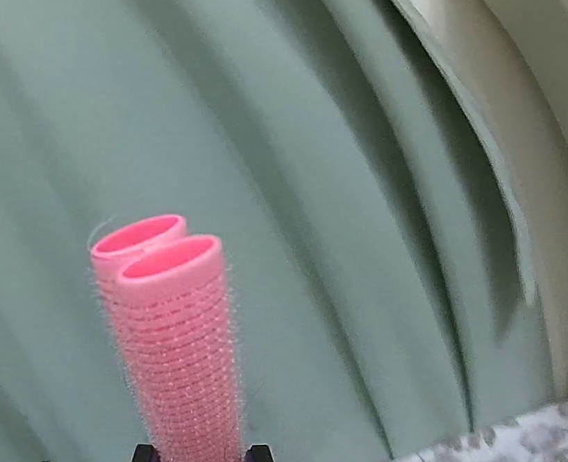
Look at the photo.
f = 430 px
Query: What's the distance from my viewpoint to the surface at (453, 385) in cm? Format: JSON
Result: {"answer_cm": 45.8}
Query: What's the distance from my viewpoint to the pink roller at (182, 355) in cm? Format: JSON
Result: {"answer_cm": 9.3}
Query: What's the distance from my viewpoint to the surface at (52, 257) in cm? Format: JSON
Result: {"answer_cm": 44.7}
